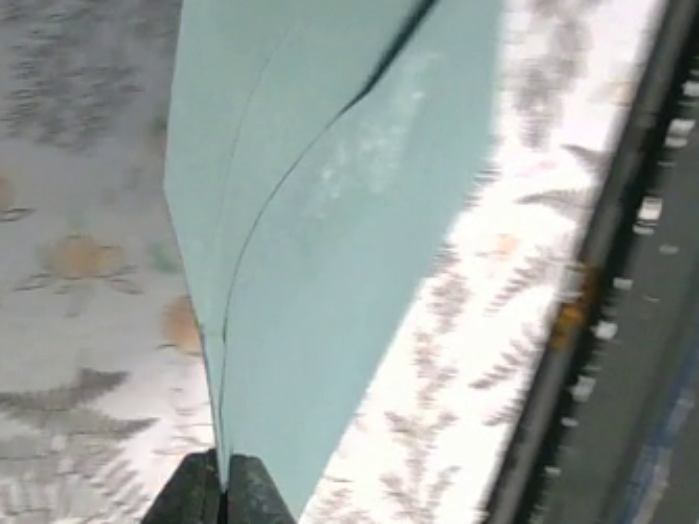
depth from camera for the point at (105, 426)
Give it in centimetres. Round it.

27 centimeters

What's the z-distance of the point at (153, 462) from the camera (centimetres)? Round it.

28 centimeters

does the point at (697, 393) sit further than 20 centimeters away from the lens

Yep

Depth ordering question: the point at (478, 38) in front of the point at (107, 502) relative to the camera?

Yep

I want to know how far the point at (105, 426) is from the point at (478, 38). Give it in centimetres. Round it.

15 centimeters

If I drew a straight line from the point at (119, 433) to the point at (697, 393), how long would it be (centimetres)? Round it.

28 centimeters

